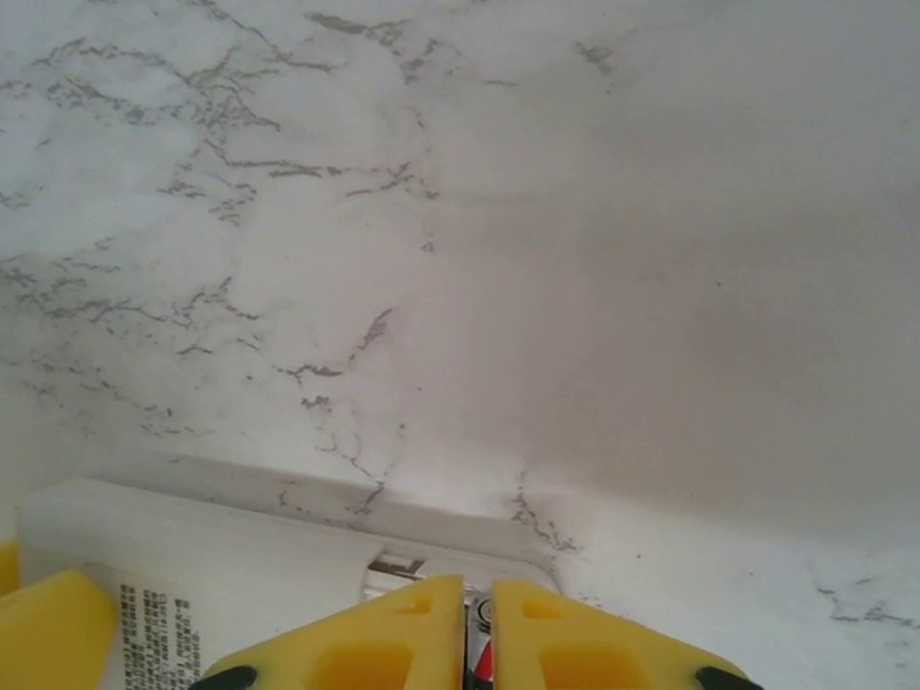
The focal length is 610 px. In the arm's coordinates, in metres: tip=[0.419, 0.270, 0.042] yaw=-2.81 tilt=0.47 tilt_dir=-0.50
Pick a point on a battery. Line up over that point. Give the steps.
Battery: pixel (479, 669)
Going straight down, the gripper lands at: (524, 544)
Error right in the image ≈ -0.004 m
Error up in the image ≈ -0.018 m
Image right, in the arm's axes = (cos(yaw), sin(yaw)) = (cos(-2.81), sin(-2.81)) = (-0.946, -0.326)
Image up, in the arm's axes = (-sin(yaw), cos(yaw)) = (0.326, -0.946)
Move = error right × image right + error up × image up = -0.004 × (-0.946, -0.326) + (-0.018) × (0.326, -0.946) = (-0.002, 0.018) m
Goal = tip + move = (0.419, 0.270) + (-0.002, 0.018) = (0.417, 0.288) m
Distance to move = √((-0.002)² + 0.018²) = 0.018 m
Lined up before the move (within 0.02 m)? 0.018 < 0.02, so yes
